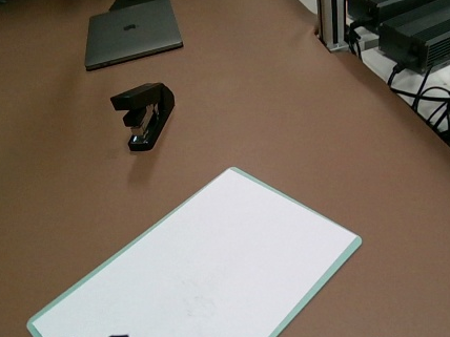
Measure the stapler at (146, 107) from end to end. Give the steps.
Actual size ≈ 8.2 cm
Opposite edges: (138, 86), (157, 136)
Apparent size = √((157 - 138)² + (136 - 86)²) = 53 px
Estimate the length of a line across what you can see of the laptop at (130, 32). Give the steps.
Actual size ≈ 21.0 cm
Opposite edges: (87, 44), (175, 21)
Apparent size = √((175 - 87)² + (44 - 21)²) = 91 px
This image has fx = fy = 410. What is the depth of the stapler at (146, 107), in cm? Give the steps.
Depth = focal length · actual size / apparent size = 410 · 8.2 / 53 = 63.4 cm
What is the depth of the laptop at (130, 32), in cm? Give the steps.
Depth = focal length · actual size / apparent size = 410 · 21.0 / 91 = 94.6 cm
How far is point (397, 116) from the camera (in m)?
0.61
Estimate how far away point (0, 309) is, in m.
0.45
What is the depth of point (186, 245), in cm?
48.3
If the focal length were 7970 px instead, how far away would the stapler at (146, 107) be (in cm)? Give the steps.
Depth = focal length · actual size / apparent size = 7970 · 8.2 / 53 = 1233.1 cm
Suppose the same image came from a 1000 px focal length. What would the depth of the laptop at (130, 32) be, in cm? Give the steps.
Depth = focal length · actual size / apparent size = 1000 · 21.0 / 91 = 230.8 cm
